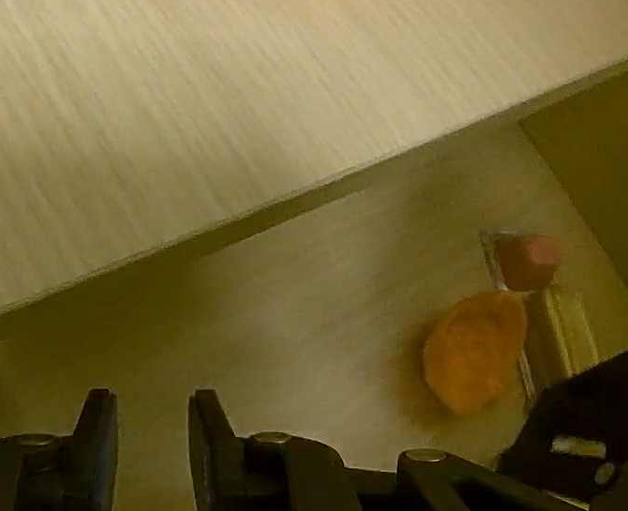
The orange shell is how far from the camera? (in cm) A rough figure will do. Return JSON. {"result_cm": 32}
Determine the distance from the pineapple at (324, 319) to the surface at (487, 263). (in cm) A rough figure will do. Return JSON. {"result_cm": null}
